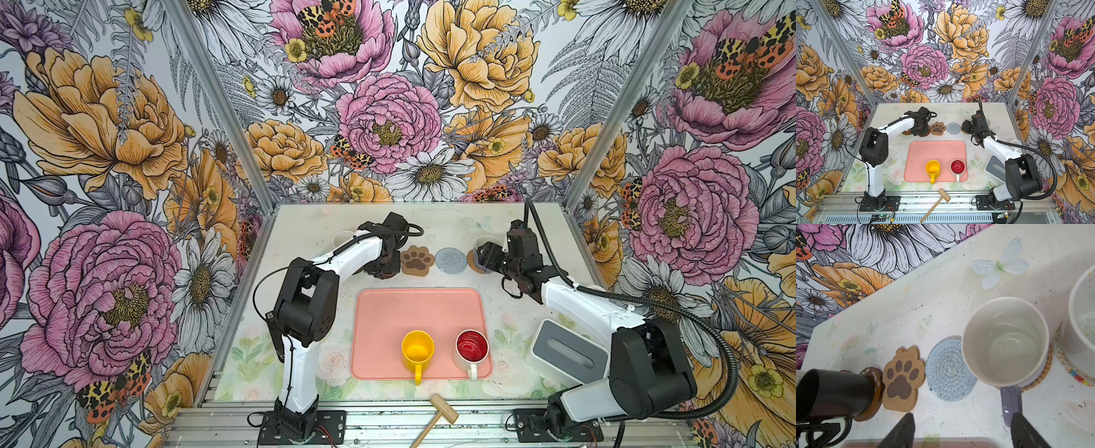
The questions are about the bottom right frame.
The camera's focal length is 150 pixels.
the brown disc at column 877, row 390 distance along gripper axis: 17.1 cm
lateral correction for the brown disc at column 877, row 390: Left
